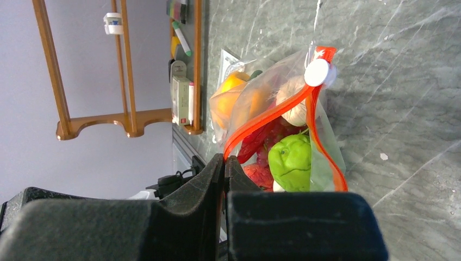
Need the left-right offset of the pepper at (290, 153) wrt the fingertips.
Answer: 6.3 centimetres right
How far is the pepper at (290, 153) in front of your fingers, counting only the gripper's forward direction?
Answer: about 5.5 centimetres
